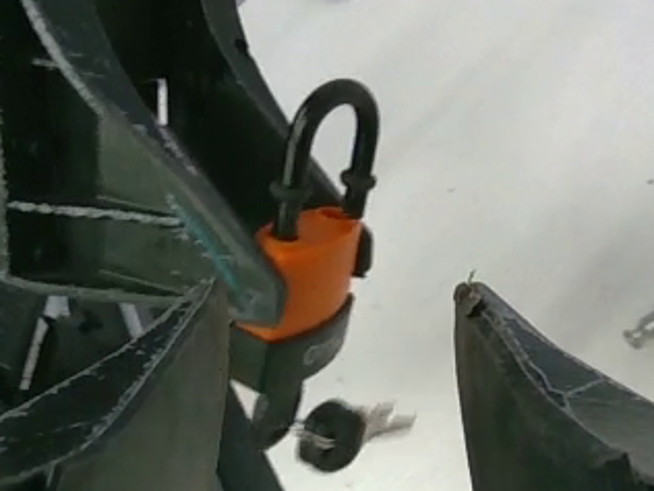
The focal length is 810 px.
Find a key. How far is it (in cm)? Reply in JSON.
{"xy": [336, 429], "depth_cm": 24.8}
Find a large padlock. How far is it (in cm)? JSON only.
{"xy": [317, 245], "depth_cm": 21.2}
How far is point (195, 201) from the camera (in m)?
0.204
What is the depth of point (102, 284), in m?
0.218
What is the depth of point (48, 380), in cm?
48.5
